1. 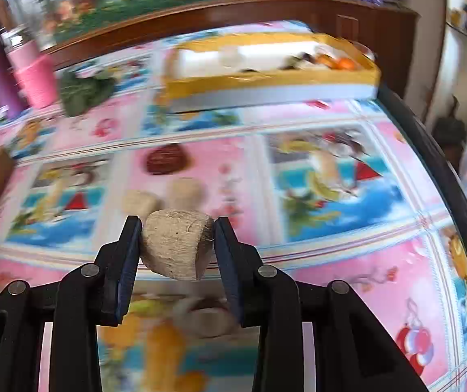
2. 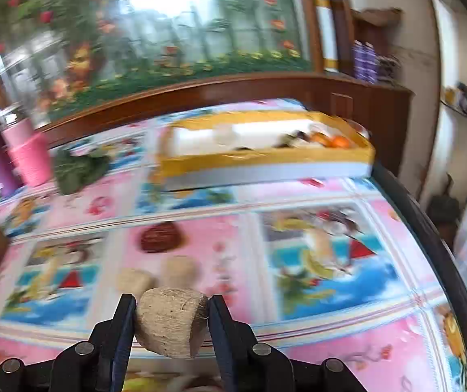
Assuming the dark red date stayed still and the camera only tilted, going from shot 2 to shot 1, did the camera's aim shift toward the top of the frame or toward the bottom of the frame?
toward the bottom of the frame

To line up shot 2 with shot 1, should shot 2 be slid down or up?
up

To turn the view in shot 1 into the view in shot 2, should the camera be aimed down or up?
up

